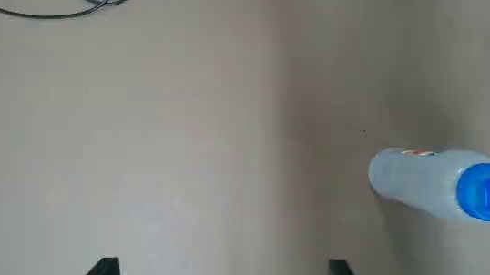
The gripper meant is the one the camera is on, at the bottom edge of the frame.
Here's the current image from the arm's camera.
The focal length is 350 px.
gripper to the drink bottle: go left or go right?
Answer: I'd say right.
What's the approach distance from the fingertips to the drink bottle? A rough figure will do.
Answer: Roughly 26 cm ahead of the tips.
